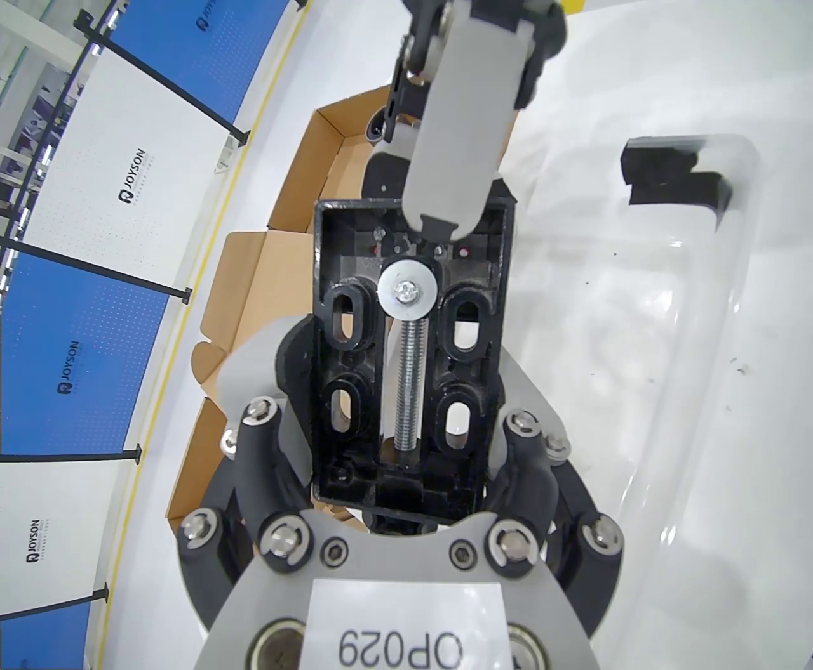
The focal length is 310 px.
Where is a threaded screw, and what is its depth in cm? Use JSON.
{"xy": [406, 381], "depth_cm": 10.1}
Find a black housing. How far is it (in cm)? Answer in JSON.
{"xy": [346, 356], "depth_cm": 10.6}
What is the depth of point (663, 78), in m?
0.250
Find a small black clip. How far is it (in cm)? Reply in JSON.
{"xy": [673, 178], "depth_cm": 17.7}
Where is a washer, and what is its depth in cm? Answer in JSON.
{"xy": [406, 293], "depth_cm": 9.6}
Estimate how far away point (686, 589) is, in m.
0.180
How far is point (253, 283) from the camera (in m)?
0.469
